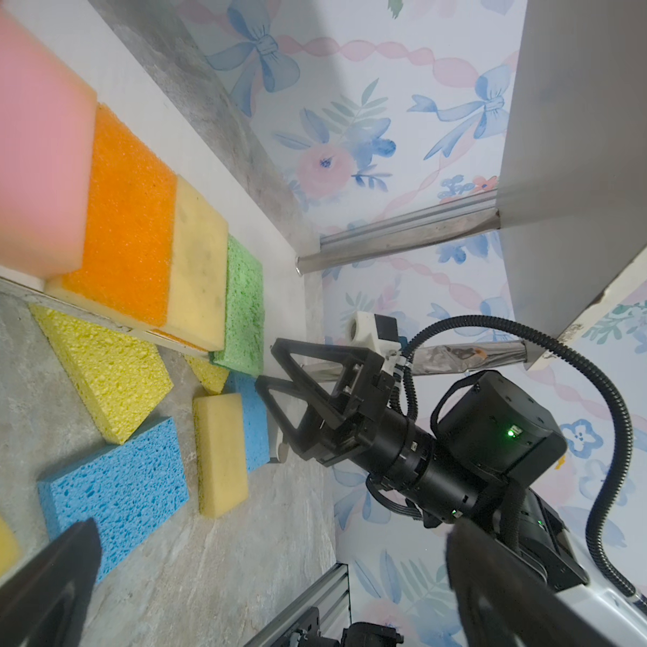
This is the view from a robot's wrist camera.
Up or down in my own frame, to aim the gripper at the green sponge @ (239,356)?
down
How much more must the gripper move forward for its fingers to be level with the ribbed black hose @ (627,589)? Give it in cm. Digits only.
11.2
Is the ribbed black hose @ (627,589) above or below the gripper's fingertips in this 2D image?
Below.
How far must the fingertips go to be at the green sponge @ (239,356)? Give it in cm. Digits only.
23.5
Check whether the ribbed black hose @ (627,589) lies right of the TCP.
Yes.
